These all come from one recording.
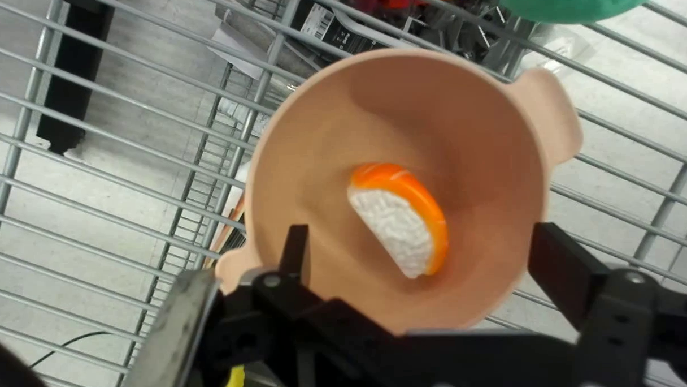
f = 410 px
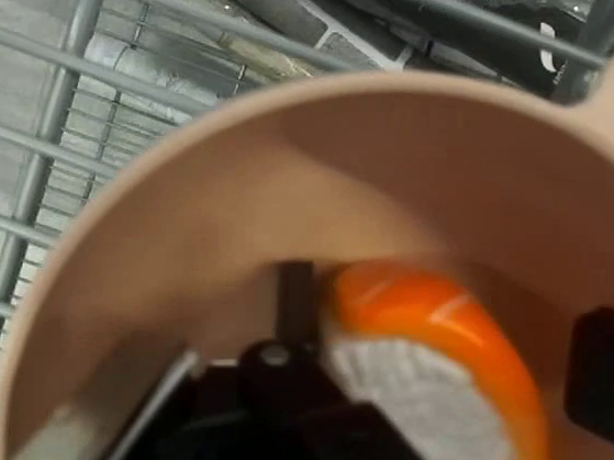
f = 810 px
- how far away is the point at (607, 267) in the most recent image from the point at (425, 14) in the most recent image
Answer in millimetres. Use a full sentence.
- The distance separating the point at (425, 14) in the most recent image and the point at (607, 267) in the most recent image is roughly 544mm.
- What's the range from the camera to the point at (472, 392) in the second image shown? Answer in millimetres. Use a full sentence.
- The point at (472, 392) in the second image shown lies at roughly 150mm from the camera.
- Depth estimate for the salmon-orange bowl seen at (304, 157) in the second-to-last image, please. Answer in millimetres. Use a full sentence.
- The camera depth at the salmon-orange bowl seen at (304, 157) in the second-to-last image is 187mm.
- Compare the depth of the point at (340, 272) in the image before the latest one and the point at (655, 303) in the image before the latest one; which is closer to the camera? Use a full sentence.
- Between the point at (340, 272) in the image before the latest one and the point at (655, 303) in the image before the latest one, the one that comes first in depth is the point at (655, 303) in the image before the latest one.
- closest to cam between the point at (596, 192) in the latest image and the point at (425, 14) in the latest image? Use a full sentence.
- Out of the point at (596, 192) in the latest image and the point at (425, 14) in the latest image, closest to the camera is the point at (596, 192) in the latest image.
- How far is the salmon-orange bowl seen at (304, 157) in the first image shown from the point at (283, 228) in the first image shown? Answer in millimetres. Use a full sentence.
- The salmon-orange bowl seen at (304, 157) in the first image shown and the point at (283, 228) in the first image shown sit about 33mm from each other.
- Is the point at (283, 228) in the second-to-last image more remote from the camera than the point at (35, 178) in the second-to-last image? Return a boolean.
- false
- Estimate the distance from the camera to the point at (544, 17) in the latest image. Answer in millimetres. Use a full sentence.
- Seen from the camera, the point at (544, 17) in the latest image lies at a depth of 633mm.
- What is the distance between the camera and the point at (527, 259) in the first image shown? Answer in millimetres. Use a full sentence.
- From where the picture was taken, the point at (527, 259) in the first image shown is about 167mm away.
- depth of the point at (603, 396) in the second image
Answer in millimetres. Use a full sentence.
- From where the picture was taken, the point at (603, 396) in the second image is about 153mm away.
